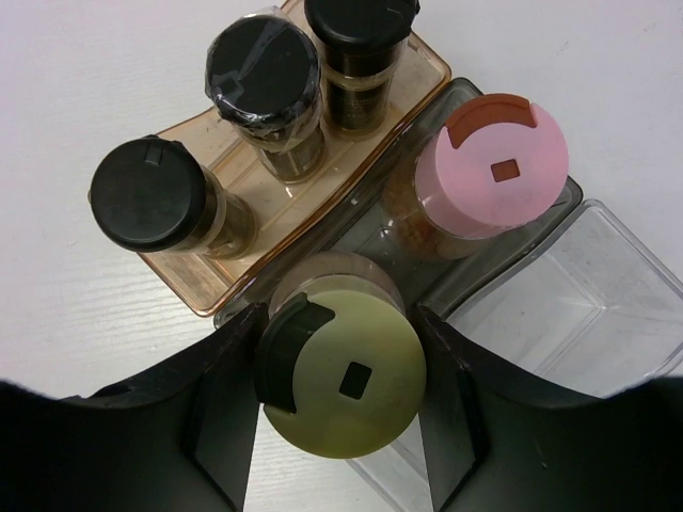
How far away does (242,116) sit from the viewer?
0.479 ft

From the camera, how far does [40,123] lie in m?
0.25

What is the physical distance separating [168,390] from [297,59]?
0.12 m

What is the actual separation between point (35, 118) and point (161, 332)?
0.495 feet

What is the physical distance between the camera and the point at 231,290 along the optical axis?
0.19 meters

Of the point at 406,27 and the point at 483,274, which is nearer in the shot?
the point at 406,27

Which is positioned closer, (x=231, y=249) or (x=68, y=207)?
(x=231, y=249)

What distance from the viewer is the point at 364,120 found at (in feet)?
0.72

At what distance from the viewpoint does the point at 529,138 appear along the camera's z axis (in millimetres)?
141

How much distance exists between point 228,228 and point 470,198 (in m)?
0.11

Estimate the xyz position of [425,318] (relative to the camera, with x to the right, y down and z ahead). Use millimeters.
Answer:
(26, 19, 125)

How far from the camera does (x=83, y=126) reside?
0.826 feet

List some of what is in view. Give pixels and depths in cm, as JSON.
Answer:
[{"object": "pink-capped jar", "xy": [493, 162], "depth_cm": 14.1}, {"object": "rack", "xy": [190, 286], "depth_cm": 18.6}, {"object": "yellow-capped jar", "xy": [347, 386], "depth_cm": 11.8}]

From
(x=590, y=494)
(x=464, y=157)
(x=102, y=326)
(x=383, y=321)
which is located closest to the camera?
(x=590, y=494)

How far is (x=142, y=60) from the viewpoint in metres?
0.25

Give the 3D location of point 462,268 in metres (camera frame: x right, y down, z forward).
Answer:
(0.071, 0.008, 0.241)

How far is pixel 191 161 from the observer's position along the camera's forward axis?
14.7 cm

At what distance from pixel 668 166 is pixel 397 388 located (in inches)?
9.63
